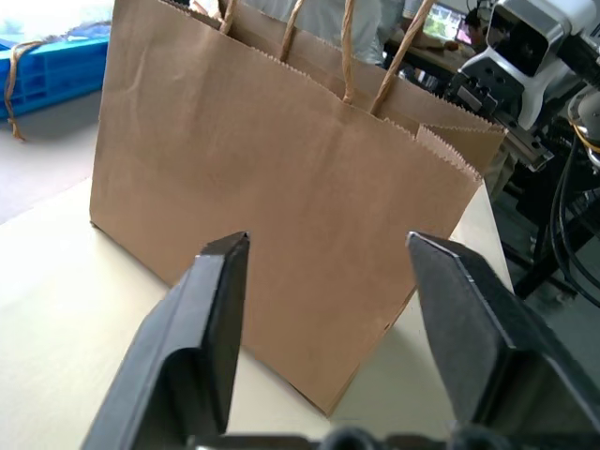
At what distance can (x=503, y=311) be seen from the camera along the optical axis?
0.065 metres

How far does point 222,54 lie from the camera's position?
0.177 metres

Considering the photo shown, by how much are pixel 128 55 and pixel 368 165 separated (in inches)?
5.87

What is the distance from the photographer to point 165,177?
211mm

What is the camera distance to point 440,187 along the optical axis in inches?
5.76

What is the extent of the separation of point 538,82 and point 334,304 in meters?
0.242

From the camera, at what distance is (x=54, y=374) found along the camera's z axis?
172 mm

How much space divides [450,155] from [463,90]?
0.180m

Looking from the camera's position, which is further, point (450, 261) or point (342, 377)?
point (342, 377)

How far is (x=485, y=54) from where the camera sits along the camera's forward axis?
284 mm

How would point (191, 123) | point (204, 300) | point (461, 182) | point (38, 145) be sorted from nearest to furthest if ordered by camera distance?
point (204, 300)
point (461, 182)
point (191, 123)
point (38, 145)

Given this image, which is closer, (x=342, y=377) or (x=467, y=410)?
(x=467, y=410)

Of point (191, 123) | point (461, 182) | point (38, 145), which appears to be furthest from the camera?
point (38, 145)

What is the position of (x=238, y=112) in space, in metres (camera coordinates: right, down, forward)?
(-0.029, -0.056, 0.180)

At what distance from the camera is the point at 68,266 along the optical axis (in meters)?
0.219

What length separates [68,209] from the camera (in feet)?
0.828

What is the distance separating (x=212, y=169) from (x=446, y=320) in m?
0.148

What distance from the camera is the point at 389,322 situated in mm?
171

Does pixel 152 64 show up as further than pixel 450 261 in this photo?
Yes

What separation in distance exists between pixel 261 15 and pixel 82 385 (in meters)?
0.220

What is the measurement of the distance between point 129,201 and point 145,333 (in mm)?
187

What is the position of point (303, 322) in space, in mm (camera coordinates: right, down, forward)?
(2, 49, 192)

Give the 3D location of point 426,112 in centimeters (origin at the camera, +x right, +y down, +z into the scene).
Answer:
(6.8, -6.2, 19.7)
